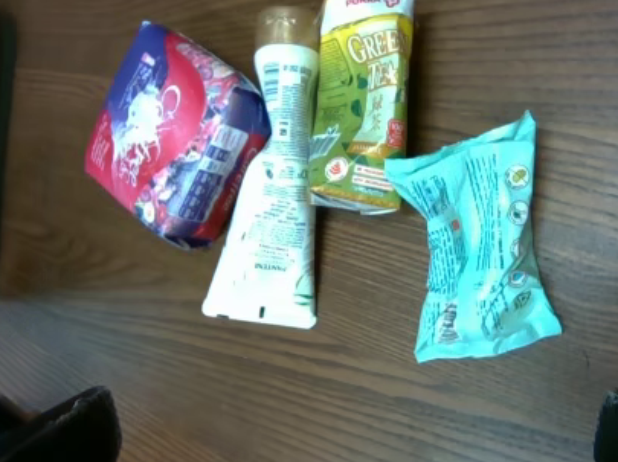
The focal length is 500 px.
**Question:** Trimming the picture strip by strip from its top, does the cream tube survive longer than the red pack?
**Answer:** yes

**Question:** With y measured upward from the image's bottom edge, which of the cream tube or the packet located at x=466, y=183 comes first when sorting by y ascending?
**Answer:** the cream tube

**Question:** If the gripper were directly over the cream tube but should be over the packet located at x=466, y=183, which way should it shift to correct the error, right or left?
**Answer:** right

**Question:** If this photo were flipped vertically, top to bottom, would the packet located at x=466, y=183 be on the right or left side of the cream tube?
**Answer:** right

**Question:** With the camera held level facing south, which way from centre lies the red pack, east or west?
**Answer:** east

